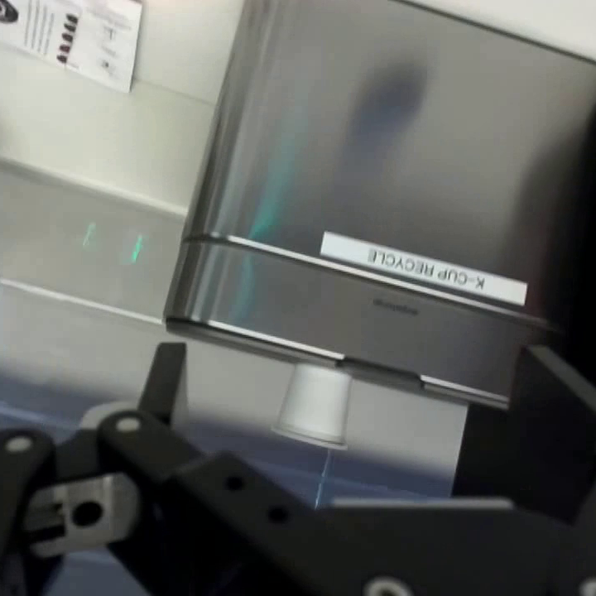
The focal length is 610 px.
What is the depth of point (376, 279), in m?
0.33
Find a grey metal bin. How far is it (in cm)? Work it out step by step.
Position in the image: (386, 182)
Endpoints: (207, 148), (572, 245)
Size in the image = √((572 − 207)² + (245 − 148)²) = 378 px
True size ≈ 21.9 cm
Distance = focal length × true size ÷ size in the image = 610 × 21.9 ÷ 378 = 35.3 cm
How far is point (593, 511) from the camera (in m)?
0.09
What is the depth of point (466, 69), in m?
0.35
